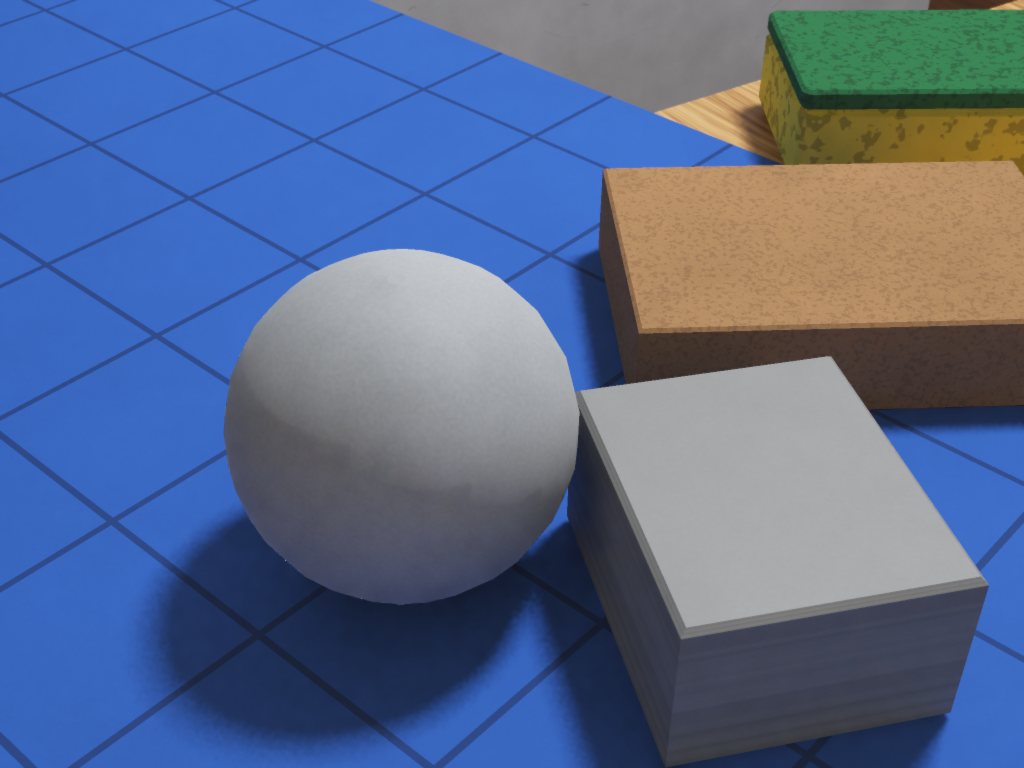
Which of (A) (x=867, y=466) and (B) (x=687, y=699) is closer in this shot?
(B) (x=687, y=699)

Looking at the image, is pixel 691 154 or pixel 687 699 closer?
pixel 687 699

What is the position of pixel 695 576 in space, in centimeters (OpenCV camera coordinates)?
(3.1, 3.2, 24.0)

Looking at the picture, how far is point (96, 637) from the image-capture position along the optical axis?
0.899ft

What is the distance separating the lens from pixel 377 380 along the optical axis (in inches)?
9.47

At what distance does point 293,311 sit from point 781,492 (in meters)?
0.093

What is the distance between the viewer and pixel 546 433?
0.829 ft

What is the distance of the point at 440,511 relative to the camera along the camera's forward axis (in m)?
0.243

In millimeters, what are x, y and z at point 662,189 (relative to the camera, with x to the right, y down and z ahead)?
(38, -49, 361)

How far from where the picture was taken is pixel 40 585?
11.20 inches

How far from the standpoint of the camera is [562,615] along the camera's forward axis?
280 mm

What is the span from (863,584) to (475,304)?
8.1 cm

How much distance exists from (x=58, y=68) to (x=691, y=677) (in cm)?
32.9

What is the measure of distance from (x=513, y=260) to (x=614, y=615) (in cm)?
13.4

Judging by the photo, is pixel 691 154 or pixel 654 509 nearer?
pixel 654 509

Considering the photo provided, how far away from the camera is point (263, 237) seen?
38.8cm

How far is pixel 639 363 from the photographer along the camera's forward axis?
318 mm
